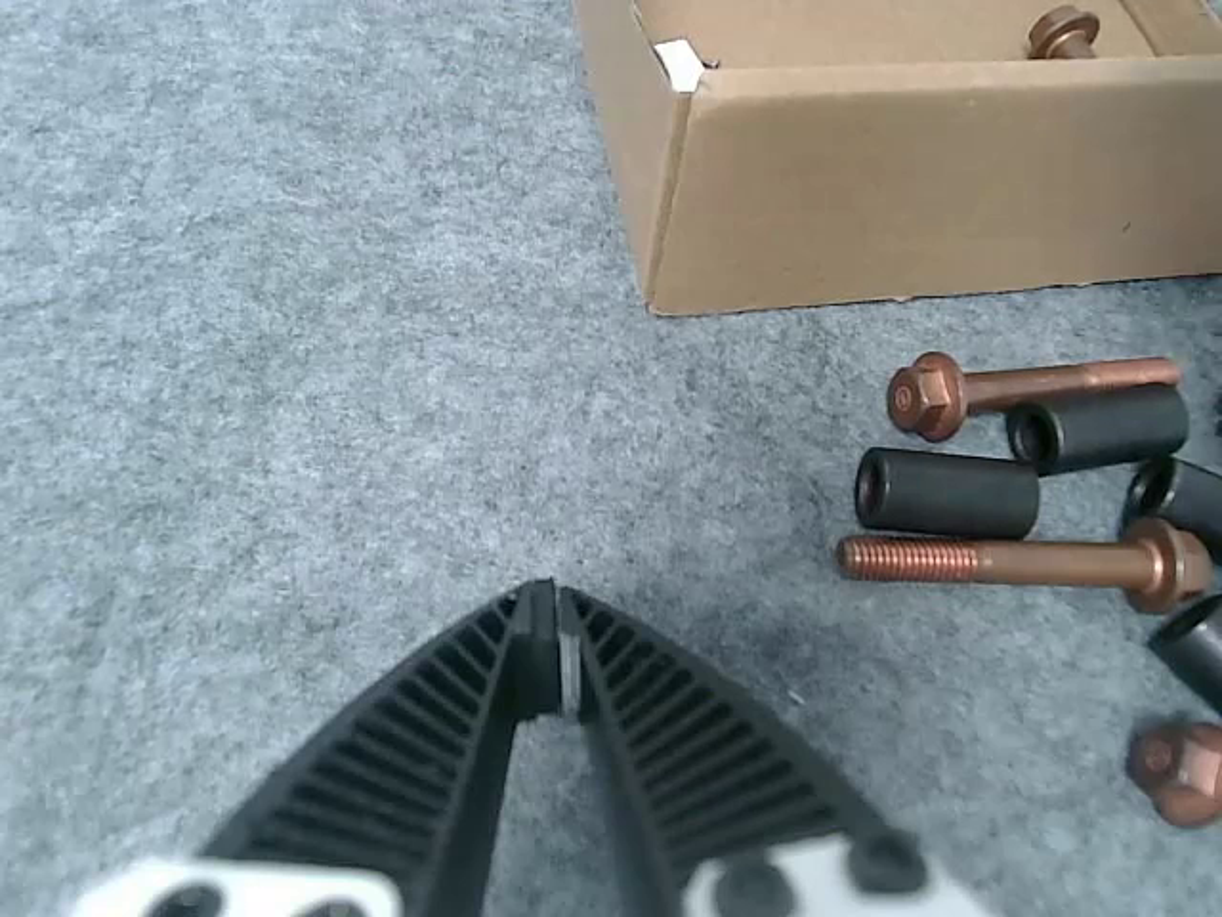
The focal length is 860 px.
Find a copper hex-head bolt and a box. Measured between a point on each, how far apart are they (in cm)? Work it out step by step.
Copper hex-head bolt: at (1177, 755), depth ≈ 16.3 cm
Box: at (812, 151), depth ≈ 17.2 cm
Gap in the image plane ≈ 13.5 cm
Depth gap = 17.2 - 16.3 = 0.9 cm
Distance = √(gap in the image plane² + depth gap²) = √(13.5² + 0.9²) = 13.5 cm
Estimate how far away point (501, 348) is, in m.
0.207
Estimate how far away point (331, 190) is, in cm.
22.5
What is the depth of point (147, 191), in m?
0.220
